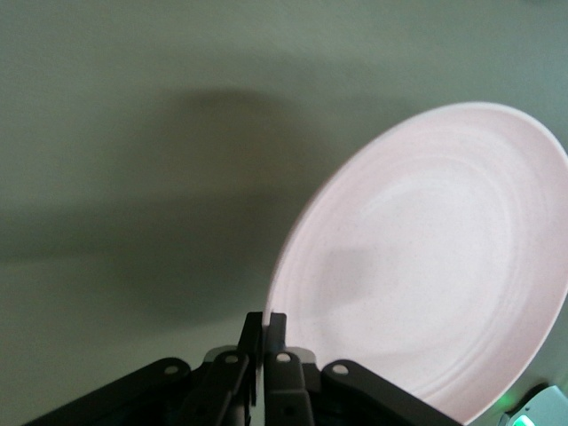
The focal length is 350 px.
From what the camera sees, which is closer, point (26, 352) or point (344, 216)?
point (344, 216)

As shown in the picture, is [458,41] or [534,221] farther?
[458,41]

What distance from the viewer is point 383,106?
0.999 ft

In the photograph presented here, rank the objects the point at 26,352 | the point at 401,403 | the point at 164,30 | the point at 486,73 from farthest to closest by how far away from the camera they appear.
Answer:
the point at 486,73 > the point at 26,352 > the point at 164,30 > the point at 401,403

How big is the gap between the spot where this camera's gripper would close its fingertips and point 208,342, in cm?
19.3

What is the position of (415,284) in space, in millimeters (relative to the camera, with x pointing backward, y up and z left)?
(-198, -39, -75)

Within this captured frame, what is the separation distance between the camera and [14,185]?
219 millimetres

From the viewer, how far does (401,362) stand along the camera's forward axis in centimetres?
21.0

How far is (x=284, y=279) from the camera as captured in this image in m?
0.16

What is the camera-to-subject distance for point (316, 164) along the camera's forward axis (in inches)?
11.85

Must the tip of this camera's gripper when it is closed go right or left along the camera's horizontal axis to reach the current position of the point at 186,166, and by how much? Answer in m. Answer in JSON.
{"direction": "left", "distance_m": 0.065}

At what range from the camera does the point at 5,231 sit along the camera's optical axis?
228mm

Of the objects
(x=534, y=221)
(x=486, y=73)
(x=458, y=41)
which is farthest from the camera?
(x=486, y=73)

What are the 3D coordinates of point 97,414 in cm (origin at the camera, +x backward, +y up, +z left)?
(-9.0, -5.2, 5.0)

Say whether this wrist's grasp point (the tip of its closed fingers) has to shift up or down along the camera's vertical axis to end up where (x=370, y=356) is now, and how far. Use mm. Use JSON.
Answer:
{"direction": "down", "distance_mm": 20}

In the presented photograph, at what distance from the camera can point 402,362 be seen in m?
0.21

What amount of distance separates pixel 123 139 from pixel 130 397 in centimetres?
18.4

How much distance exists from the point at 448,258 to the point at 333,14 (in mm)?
193

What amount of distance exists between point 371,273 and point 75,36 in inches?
8.62

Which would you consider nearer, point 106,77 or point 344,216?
point 344,216

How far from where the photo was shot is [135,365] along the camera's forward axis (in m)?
0.31

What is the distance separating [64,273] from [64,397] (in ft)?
0.41

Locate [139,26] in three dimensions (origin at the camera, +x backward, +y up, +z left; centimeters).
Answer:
(-21.1, 11.8, 9.1)

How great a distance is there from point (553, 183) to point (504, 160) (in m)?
0.03

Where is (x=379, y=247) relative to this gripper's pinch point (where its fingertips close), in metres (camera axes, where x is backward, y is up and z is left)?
(-0.017, 0.046, -0.059)

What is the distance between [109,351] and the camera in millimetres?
296

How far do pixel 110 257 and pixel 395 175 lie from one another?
21.8 centimetres
